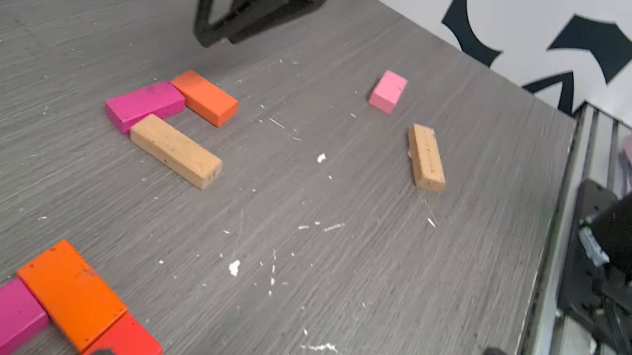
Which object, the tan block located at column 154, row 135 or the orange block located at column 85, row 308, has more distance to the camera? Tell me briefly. I think the tan block.
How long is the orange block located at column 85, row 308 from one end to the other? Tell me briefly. I make the orange block located at column 85, row 308 about 0.059 metres.
